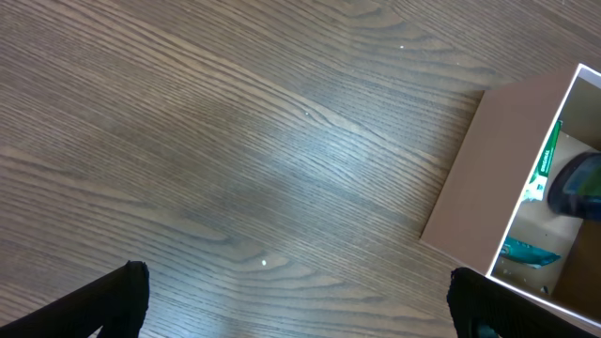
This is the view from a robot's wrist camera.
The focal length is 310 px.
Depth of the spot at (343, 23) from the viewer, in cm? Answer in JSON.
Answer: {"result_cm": 31.6}
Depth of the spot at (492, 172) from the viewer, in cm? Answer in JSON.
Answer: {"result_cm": 27.5}
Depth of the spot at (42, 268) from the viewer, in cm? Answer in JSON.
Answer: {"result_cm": 29.0}
